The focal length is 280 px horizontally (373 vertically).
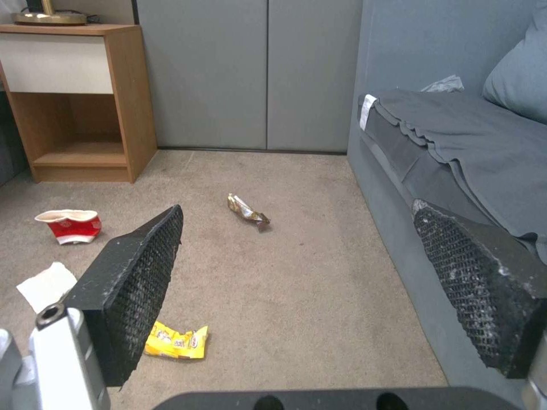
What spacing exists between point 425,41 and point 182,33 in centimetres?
92.0

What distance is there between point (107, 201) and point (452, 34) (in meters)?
1.292

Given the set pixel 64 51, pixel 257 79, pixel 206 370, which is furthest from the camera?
pixel 257 79

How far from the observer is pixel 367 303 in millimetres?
708

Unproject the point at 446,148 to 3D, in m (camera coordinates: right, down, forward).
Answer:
(0.325, -0.080, 0.523)

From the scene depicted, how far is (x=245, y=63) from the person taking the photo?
1.189m

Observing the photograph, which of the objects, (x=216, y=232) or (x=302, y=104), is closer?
(x=216, y=232)

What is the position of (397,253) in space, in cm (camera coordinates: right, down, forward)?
(30.9, 9.1, 69.4)

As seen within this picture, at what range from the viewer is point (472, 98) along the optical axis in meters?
0.862

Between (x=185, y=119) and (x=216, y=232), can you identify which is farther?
(x=185, y=119)

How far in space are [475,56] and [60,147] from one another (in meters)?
1.654

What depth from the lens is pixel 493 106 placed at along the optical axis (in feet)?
2.551

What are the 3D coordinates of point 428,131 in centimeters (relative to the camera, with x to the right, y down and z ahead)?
(33.4, -12.0, 60.0)

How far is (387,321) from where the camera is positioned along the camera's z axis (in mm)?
667

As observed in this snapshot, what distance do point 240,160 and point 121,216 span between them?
0.560 metres

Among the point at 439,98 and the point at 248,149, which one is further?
the point at 248,149

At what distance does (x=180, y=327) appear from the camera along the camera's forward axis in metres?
0.642

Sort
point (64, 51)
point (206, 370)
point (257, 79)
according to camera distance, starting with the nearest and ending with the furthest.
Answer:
point (206, 370) < point (64, 51) < point (257, 79)

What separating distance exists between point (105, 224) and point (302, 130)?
875 mm

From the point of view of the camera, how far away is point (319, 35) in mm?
1121

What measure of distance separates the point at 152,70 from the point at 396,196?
1076 millimetres

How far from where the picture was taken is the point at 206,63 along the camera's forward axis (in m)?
1.191

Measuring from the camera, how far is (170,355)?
574 mm
